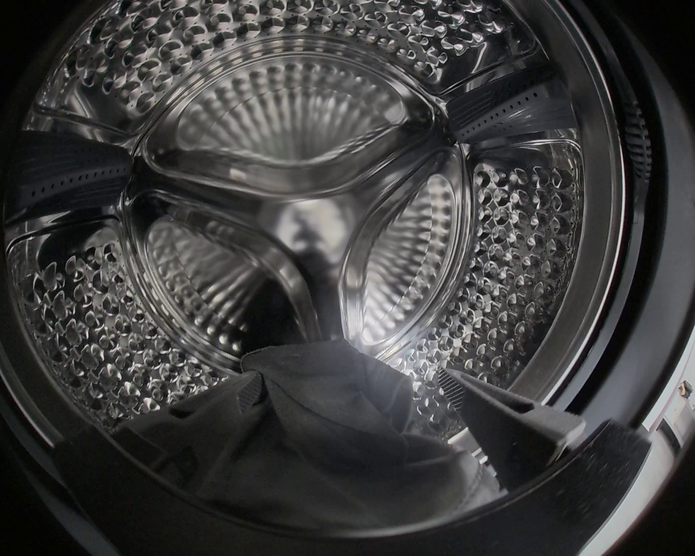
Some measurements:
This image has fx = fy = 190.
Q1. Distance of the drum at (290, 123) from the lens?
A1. 0.162 m

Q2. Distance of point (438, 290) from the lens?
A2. 0.282 m

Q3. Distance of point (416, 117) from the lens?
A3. 0.184 m

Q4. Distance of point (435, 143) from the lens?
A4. 0.197 m

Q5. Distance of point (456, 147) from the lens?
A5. 0.203 m

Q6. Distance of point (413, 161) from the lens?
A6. 0.198 m

